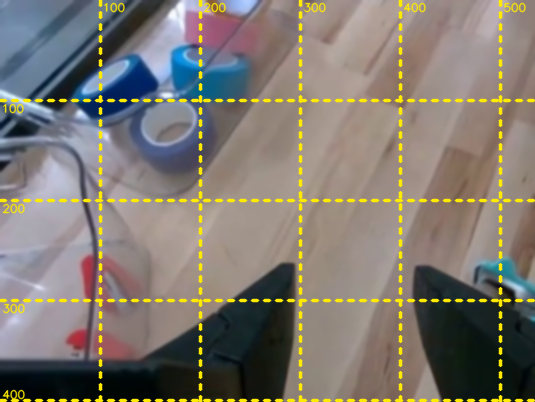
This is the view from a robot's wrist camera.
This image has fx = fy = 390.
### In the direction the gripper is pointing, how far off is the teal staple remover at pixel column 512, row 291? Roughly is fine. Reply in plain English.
Approx. 13 centimeters.

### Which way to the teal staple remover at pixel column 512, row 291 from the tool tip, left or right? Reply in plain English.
Easy: right.

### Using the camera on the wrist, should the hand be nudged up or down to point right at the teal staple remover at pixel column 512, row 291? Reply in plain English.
That's a move down.

